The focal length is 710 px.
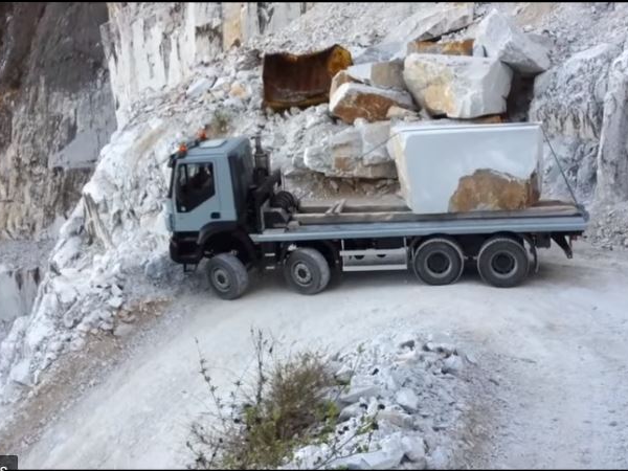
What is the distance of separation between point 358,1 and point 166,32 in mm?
7933

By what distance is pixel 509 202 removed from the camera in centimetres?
935

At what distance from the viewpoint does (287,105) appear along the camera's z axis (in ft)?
49.1

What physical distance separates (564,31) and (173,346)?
407 inches

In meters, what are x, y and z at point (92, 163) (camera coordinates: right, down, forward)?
(-9.48, -3.07, 30.58)

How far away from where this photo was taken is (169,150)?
1416 cm

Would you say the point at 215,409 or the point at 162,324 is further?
the point at 162,324

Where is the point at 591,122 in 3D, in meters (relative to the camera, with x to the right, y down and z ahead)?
(4.76, -1.93, 12.16)

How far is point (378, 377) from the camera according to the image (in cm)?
679

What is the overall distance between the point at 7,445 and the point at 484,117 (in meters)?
9.28

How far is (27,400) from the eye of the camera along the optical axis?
30.1ft

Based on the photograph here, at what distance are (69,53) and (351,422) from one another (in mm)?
29999

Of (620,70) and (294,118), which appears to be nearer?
(620,70)

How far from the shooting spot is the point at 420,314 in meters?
8.59

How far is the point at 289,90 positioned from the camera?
49.7 ft

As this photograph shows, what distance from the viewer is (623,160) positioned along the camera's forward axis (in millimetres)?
11631

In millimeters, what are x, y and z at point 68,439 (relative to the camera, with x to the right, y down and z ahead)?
(-2722, 2258, 7921)

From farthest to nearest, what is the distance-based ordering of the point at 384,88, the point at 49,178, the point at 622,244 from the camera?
the point at 49,178 → the point at 384,88 → the point at 622,244

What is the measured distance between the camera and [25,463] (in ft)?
25.3

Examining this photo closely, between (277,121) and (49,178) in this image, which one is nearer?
(277,121)

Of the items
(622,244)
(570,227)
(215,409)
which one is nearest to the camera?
(215,409)

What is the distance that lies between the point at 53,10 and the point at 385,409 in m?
33.0

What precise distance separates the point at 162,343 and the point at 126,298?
4.08 feet
